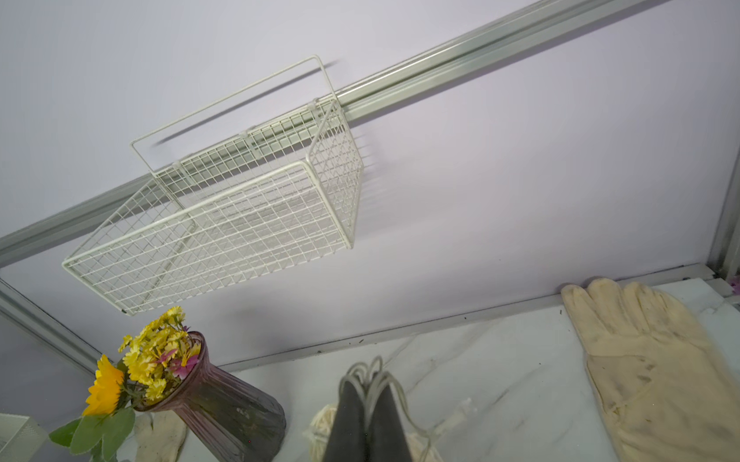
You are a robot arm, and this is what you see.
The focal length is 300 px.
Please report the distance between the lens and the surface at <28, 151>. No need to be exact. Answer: 16 inches
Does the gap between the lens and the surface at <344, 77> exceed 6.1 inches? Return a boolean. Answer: true
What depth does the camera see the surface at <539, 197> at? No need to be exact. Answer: 16 inches
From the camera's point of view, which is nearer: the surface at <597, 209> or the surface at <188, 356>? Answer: the surface at <188, 356>
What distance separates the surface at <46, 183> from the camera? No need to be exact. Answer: 17 inches
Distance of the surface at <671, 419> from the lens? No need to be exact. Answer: 13 inches
